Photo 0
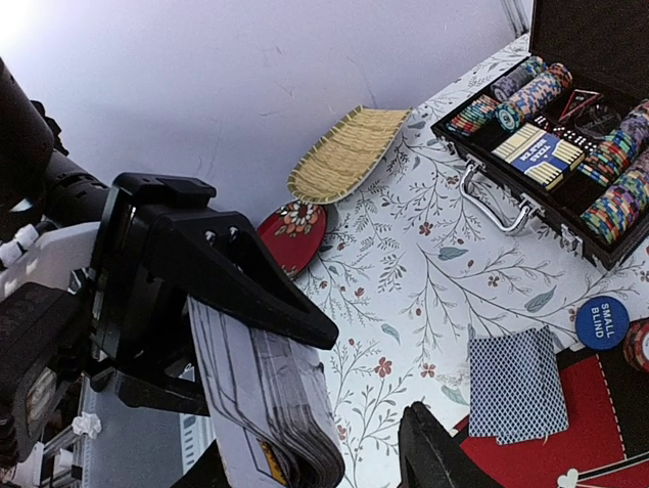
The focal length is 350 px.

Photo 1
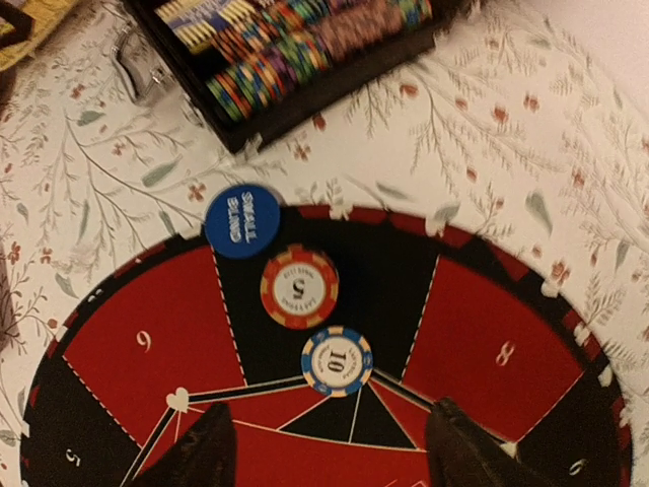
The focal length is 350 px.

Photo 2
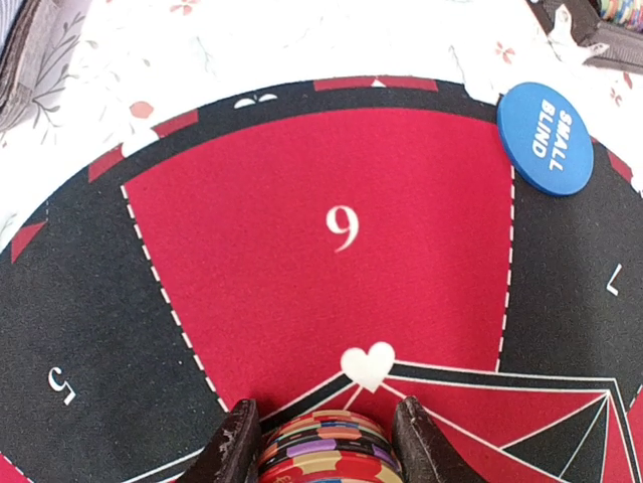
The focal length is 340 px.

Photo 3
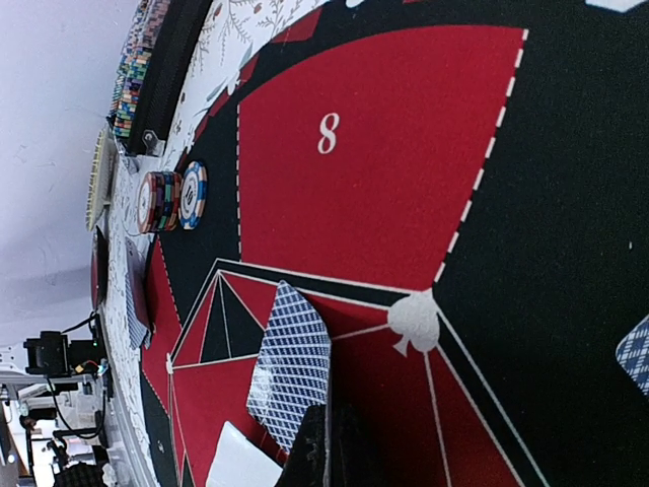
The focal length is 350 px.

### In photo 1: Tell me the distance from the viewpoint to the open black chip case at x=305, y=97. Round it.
about 20 cm

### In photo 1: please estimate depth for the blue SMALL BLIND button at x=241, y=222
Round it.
about 21 cm

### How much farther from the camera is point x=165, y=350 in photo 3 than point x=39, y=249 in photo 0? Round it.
14 cm

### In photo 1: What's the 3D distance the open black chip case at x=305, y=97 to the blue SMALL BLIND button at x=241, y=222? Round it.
about 9 cm

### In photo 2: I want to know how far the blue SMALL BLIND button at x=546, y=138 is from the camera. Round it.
about 11 cm

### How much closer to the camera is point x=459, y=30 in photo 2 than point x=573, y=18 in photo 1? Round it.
15 cm

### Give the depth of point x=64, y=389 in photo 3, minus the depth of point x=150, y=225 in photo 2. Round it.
101 cm

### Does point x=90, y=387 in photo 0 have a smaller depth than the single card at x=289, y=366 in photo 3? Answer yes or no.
no

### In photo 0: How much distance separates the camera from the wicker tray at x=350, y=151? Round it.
about 55 cm

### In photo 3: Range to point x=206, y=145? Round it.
about 19 cm

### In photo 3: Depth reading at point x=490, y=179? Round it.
about 7 cm

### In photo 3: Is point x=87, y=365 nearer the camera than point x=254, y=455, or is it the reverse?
point x=254, y=455

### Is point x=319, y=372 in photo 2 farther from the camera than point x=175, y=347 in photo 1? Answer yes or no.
no

